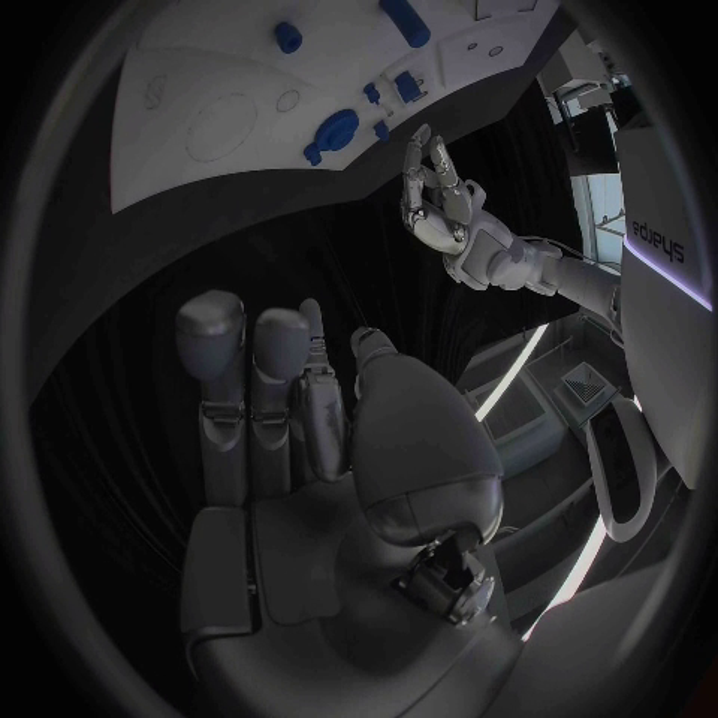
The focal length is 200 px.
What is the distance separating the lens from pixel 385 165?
1.498ft

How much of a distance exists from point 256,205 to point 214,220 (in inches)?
3.03

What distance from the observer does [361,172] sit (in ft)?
1.391

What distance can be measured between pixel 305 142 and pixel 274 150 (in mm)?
46

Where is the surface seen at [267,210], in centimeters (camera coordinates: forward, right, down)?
(30.7, -16.0, -21.6)

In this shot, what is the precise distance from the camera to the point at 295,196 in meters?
0.335

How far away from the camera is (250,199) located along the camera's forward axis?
237 mm

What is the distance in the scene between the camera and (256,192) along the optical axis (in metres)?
0.231

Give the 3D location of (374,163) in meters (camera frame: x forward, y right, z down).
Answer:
(0.409, 0.050, -0.388)

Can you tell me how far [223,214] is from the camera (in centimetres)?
21.9

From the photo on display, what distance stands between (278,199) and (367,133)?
0.582 ft

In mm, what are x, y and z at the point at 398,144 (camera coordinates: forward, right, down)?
(349, 99, -388)

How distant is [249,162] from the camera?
15.8 centimetres

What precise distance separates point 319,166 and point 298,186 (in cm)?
5.0

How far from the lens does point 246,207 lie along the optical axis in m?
0.247

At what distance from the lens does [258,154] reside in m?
0.158
